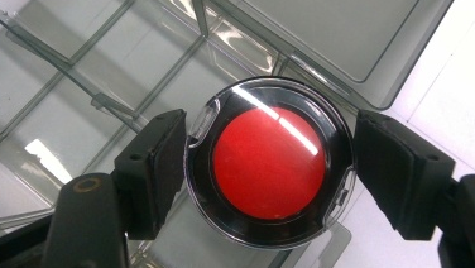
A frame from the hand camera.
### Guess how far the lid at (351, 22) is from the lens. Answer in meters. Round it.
The z-distance from the camera to the lid at (351, 22) is 0.16 m.

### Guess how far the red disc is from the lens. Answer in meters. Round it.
The z-distance from the camera to the red disc is 0.09 m.

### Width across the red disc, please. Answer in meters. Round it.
The span of the red disc from edge to edge is 0.04 m.

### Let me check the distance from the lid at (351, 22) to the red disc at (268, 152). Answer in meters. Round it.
distance from the lid at (351, 22) to the red disc at (268, 152) is roughly 0.12 m

